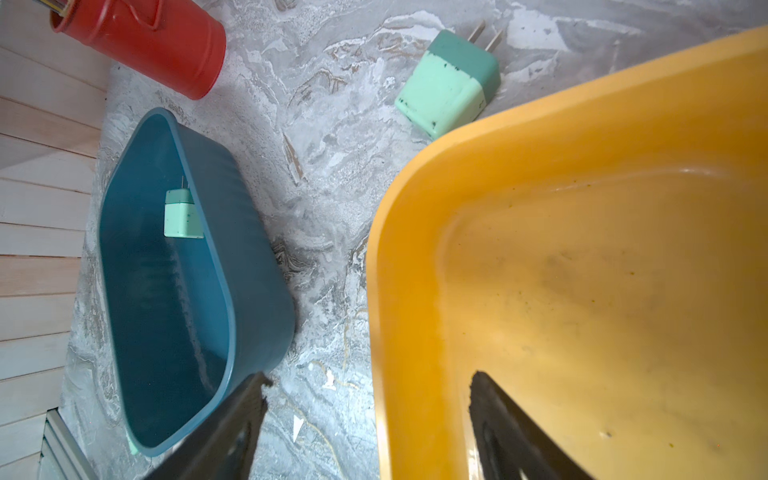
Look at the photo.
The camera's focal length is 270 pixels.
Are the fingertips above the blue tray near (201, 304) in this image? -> No.
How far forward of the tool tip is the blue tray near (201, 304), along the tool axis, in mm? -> 157 millimetres.
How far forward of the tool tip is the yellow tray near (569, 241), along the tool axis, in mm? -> 58 millimetres.
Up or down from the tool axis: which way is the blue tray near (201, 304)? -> Down.
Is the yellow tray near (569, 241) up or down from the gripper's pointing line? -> Up.
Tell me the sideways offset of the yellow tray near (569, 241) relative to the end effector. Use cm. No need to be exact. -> Right 10 centimetres.
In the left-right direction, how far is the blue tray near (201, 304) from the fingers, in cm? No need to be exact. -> Left 18 centimetres.
